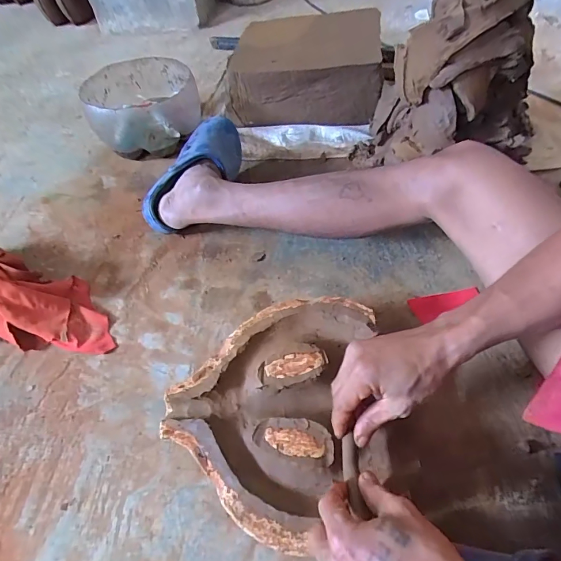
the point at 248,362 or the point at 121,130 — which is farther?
the point at 121,130

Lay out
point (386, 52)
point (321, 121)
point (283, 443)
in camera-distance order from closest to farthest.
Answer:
1. point (283, 443)
2. point (321, 121)
3. point (386, 52)

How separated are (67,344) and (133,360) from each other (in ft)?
0.350

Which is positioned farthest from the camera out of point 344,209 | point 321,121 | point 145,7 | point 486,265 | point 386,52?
point 145,7

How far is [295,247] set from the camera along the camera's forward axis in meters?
0.662

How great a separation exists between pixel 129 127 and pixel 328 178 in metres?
0.436

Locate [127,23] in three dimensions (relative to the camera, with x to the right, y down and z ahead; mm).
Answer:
(-513, -858, 1292)

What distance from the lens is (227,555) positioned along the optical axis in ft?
1.336

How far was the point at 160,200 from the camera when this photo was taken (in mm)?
648

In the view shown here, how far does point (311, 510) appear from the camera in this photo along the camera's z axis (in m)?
0.384

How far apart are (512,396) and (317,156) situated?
21.87 inches

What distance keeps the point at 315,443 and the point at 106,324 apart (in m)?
0.362

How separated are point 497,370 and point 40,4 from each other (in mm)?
1861

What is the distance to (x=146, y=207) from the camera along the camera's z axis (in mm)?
650

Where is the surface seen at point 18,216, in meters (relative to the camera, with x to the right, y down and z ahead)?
(-0.507, -0.124, 0.748)

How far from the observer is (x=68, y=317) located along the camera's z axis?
0.583m

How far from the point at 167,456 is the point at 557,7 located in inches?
59.10

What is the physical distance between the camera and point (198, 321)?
58.4 cm

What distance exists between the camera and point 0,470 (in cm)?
47.4

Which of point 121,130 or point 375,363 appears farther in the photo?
point 121,130

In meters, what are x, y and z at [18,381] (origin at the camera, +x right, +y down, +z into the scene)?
(-0.370, 0.142, 0.545)

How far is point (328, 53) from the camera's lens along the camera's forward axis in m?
0.831

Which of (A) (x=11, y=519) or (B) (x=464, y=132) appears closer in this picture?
(A) (x=11, y=519)
